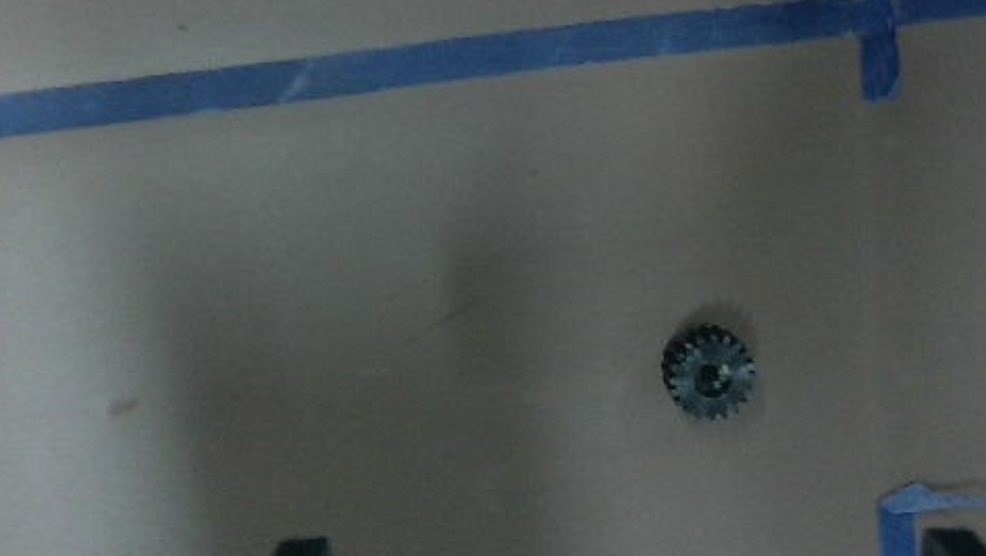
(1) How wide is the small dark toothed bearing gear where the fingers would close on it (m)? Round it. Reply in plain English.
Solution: Something like 0.02 metres.
